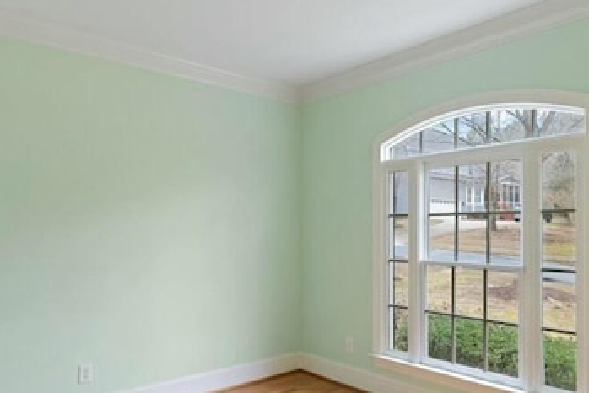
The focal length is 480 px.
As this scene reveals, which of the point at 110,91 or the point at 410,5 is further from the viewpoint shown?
the point at 110,91

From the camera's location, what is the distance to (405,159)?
12.4 ft

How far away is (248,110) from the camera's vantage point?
172 inches

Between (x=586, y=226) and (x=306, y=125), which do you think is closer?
(x=586, y=226)

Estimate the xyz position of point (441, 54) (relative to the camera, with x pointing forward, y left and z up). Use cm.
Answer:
(353, -106, 100)

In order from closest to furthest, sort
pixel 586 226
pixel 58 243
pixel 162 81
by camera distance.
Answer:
pixel 586 226 < pixel 58 243 < pixel 162 81

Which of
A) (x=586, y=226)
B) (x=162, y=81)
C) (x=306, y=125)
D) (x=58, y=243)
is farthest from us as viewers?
(x=306, y=125)

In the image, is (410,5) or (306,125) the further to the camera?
(306,125)

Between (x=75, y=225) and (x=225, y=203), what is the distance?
124 centimetres

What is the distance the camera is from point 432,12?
3080mm

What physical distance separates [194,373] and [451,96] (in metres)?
2.92

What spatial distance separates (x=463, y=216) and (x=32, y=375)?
312 centimetres

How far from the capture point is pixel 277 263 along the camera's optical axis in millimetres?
4485

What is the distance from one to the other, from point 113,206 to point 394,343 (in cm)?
242

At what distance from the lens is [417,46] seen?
11.9 feet

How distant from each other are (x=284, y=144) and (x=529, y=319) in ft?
8.55

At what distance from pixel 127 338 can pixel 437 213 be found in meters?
2.51

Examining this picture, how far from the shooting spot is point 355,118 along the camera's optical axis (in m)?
4.20

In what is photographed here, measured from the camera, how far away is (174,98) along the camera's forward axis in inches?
154

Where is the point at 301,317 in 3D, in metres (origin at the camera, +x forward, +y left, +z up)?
(4.61, -0.07, -1.20)

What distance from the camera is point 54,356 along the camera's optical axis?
10.5 ft

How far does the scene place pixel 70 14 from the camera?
3.12 meters

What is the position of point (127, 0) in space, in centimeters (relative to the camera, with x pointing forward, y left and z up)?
(294, 98, 114)
